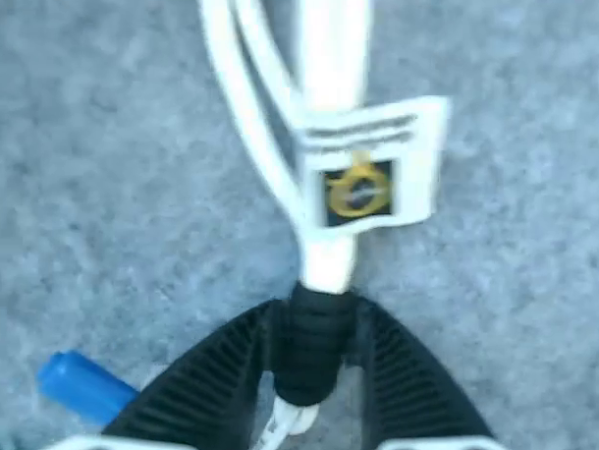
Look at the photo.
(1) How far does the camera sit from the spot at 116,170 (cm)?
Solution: In this image, the depth of the spot at 116,170 is roughly 11.3 cm.
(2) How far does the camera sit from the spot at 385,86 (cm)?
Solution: In this image, the depth of the spot at 385,86 is roughly 9.9 cm.
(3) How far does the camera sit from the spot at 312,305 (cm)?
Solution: In this image, the depth of the spot at 312,305 is roughly 10.6 cm.
